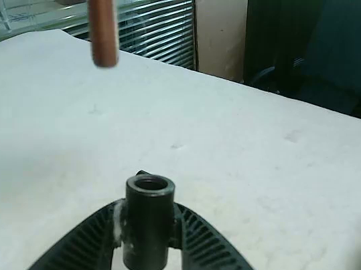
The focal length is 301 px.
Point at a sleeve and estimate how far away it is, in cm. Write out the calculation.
Position in the image: (149, 220)
Edges: (114, 221), (173, 224)
Span in the image = sqrt((173 - 114)^2 + (224 - 221)^2) = 59 px
Actual span ≈ 2.5 cm
Distance from the camera = focal length * actual span / span in the image = 301 * 2.5 / 59 = 12.8 cm
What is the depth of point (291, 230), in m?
0.260
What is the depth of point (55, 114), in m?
0.404
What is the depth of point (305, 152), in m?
0.348
